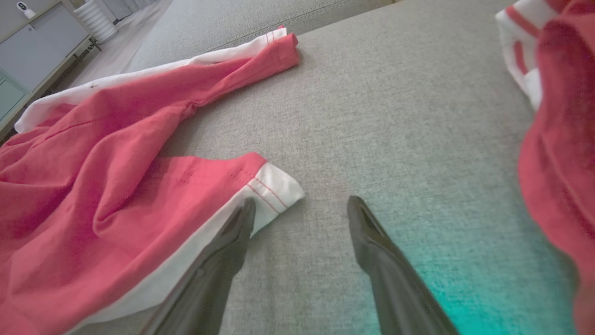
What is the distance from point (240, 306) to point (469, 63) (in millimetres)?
173

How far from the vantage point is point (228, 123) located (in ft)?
0.542

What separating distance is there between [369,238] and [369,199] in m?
0.025

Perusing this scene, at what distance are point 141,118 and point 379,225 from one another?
174 mm

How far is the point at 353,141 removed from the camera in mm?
120

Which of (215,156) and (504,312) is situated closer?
(504,312)

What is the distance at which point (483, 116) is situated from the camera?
0.343 feet

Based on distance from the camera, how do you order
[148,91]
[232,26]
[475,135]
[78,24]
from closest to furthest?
[475,135]
[148,91]
[232,26]
[78,24]

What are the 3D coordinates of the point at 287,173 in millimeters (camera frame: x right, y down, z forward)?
(-5, -7, 122)

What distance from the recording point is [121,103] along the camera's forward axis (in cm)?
15.4

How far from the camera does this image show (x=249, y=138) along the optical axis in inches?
5.77

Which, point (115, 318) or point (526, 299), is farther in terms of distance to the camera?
point (115, 318)

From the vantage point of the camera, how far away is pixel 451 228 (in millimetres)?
85

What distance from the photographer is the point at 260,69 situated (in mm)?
173

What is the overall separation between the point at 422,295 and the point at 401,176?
0.054m

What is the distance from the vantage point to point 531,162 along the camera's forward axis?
7.6 cm

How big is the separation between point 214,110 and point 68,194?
10.7 cm

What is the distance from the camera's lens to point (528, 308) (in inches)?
2.65

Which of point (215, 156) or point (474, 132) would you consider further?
point (215, 156)

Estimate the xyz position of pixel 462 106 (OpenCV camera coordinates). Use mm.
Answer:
(81, -39, 111)

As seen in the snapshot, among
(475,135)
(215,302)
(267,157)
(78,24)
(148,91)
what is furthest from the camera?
(78,24)

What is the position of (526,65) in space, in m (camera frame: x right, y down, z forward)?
(0.108, -0.057, 0.102)

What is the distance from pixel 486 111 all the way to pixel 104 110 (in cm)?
22.4
